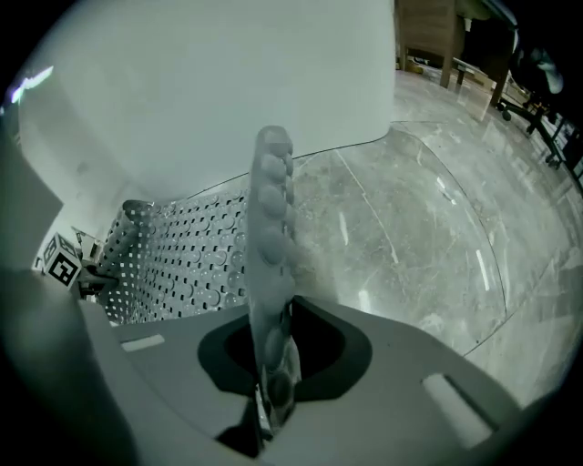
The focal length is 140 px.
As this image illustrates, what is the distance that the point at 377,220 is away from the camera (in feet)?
0.454

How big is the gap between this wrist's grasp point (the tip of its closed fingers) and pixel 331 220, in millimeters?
95

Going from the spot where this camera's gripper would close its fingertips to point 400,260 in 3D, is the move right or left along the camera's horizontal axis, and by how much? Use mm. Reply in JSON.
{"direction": "right", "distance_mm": 118}

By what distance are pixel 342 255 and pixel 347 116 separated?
198mm

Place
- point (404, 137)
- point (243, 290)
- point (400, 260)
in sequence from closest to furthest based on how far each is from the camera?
point (400, 260), point (243, 290), point (404, 137)

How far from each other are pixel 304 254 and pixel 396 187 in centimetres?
14.7

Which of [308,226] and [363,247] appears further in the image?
[308,226]

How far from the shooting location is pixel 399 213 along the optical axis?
13.4cm

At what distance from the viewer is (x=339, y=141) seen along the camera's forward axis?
0.650 feet

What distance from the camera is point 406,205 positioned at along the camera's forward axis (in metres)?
0.135

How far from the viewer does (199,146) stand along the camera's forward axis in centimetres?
18.0

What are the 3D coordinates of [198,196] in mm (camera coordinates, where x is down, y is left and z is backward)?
(-72, 202, -265)

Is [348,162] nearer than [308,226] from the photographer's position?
No

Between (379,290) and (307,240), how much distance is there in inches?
3.49

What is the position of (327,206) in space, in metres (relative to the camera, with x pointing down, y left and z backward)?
(-0.028, -0.046, -0.163)

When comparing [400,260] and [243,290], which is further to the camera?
[243,290]

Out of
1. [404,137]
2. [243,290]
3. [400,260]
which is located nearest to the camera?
[400,260]

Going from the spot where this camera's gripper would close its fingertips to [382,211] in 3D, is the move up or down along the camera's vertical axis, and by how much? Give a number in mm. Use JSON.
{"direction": "up", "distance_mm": 73}

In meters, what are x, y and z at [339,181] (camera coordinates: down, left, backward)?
(-0.065, -0.067, -0.175)

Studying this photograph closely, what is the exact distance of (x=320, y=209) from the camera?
163mm

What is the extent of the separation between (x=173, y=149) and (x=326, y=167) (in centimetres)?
25.7

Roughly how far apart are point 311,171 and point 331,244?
118 millimetres

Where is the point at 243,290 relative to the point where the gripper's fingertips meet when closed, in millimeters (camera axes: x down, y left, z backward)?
(18, 46, -40)

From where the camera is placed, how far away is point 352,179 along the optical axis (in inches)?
6.73

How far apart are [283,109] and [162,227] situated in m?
0.363

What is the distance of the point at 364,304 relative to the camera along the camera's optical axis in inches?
4.26

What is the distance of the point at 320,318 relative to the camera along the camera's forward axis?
0.070 metres
